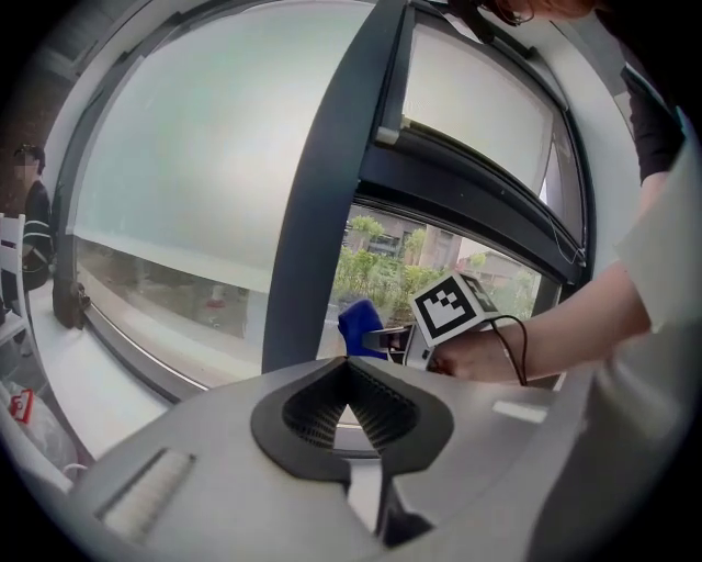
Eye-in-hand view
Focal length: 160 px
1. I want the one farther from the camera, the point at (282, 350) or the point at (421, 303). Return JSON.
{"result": "point at (282, 350)"}
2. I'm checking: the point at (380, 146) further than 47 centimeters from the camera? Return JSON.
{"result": false}
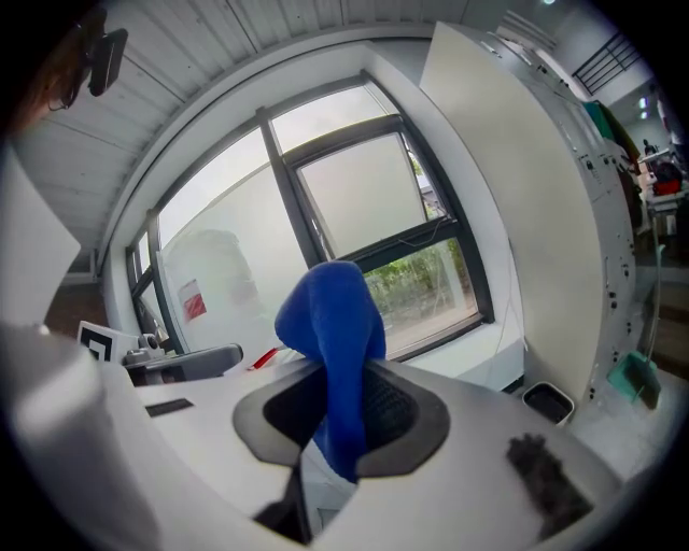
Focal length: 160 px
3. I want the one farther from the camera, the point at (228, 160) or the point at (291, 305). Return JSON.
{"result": "point at (228, 160)"}
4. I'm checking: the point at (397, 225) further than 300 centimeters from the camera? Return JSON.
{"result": false}
